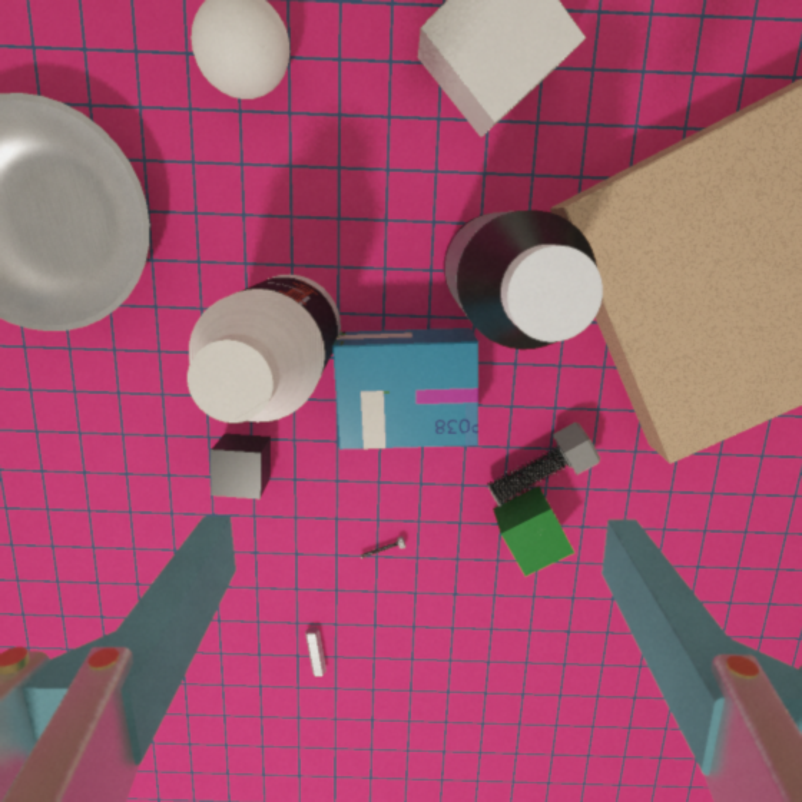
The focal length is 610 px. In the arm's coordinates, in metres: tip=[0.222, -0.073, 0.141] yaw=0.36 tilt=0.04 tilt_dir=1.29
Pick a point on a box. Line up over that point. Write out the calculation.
Box: at (407, 388)
Where the gripper would land: (409, 383)
Gap right in the image ≈ -0.001 m
Gap up in the image ≈ -0.003 m
Image right, in the arm's axes = (cos(yaw), sin(yaw)) = (cos(0.36), sin(0.36)) = (0.936, 0.352)
Image up, in the arm's axes = (-sin(yaw), cos(yaw)) = (-0.352, 0.936)
Move = gap right × image right + gap up × image up = -0.001 × (0.936, 0.352) + (-0.003) × (-0.352, 0.936) = (0.000, -0.003) m
Goal = tip + move = (0.222, -0.073) + (0.000, -0.003) = (0.222, -0.076) m
Distance to move = √(0.000² + (-0.003)²) = 0.003 m
Already lined up (within 0.02 m)? 0.003 < 0.02, so yes
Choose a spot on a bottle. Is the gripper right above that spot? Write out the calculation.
Bottle: at (262, 350)
Where the gripper would land: (409, 383)
Gap right in the image ≈ -0.054 m
Gap up in the image ≈ 0.032 m
Image right, in the arm's axes = (cos(yaw), sin(yaw)) = (cos(0.36), sin(0.36)) = (0.936, 0.352)
Image up, in the arm's axes = (-sin(yaw), cos(yaw)) = (-0.352, 0.936)
Move = gap right × image right + gap up × image up = -0.054 × (0.936, 0.352) + 0.032 × (-0.352, 0.936) = (-0.062, 0.011) m
Goal = tip + move = (0.222, -0.073) + (-0.062, 0.011) = (0.160, -0.062) m
Distance to move = √((-0.062)² + 0.011²) = 0.063 m
Lined up (within 0.02 m)? 0.063 ≥ 0.02, so no
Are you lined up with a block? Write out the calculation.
Block: at (241, 466)
Where the gripper would land: (409, 383)
Gap right in the image ≈ -0.091 m
Gap up in the image ≈ -0.050 m
Image right, in the arm's axes = (cos(yaw), sin(yaw)) = (cos(0.36), sin(0.36)) = (0.936, 0.352)
Image up, in the arm's axes = (-sin(yaw), cos(yaw)) = (-0.352, 0.936)
Move = gap right × image right + gap up × image up = -0.091 × (0.936, 0.352) + (-0.050) × (-0.352, 0.936) = (-0.068, -0.079) m
Goal = tip + move = (0.222, -0.073) + (-0.068, -0.079) = (0.154, -0.152) m
Distance to move = √((-0.068)² + (-0.079)²) = 0.104 m
Lined up (within 0.02 m)? 0.104 ≥ 0.02, so no
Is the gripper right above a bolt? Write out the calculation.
Bolt: at (564, 453)
Where the gripper would land: (409, 383)
Gap right in the image ≈ 0.084 m
Gap up in the image ≈ -0.044 m
Image right, in the arm's axes = (cos(yaw), sin(yaw)) = (cos(0.36), sin(0.36)) = (0.936, 0.352)
Image up, in the arm's axes = (-sin(yaw), cos(yaw)) = (-0.352, 0.936)
Move = gap right × image right + gap up × image up = 0.084 × (0.936, 0.352) + (-0.044) × (-0.352, 0.936) = (0.094, -0.012) m
Goal = tip + move = (0.222, -0.073) + (0.094, -0.012) = (0.316, -0.085) m
Distance to move = √(0.094² + (-0.012)²) = 0.095 m
Lined up (within 0.02 m)? 0.095 ≥ 0.02, so no
